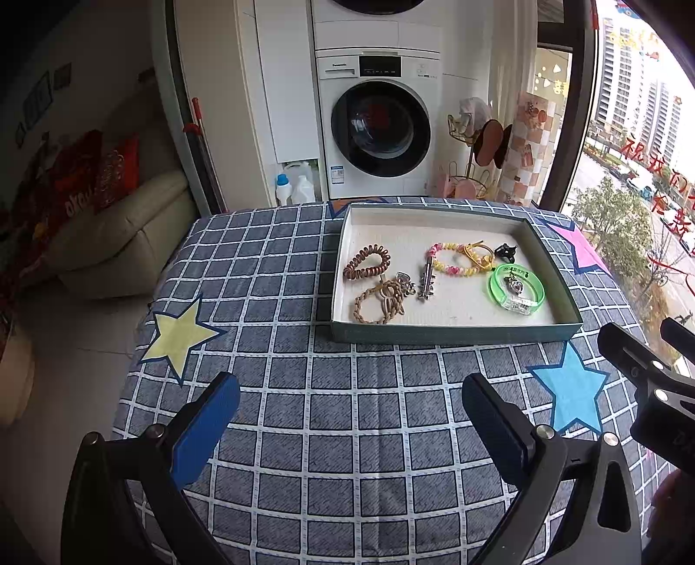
the spot at pixel 306,238 distance from lens - 39 cm
farther one between the spot at pixel 195,203 and the spot at pixel 518,226 - The spot at pixel 195,203
the spot at pixel 200,103 or the spot at pixel 275,423 in front - The spot at pixel 275,423
3D dist the spot at pixel 200,103 to the spot at pixel 275,423 - 112 cm
the spot at pixel 324,122 camera distance - 113 cm
spatial distance the spot at pixel 324,122 to the spot at pixel 445,178 - 67 cm
the spot at pixel 195,203–the spot at pixel 306,238 distance - 112 cm
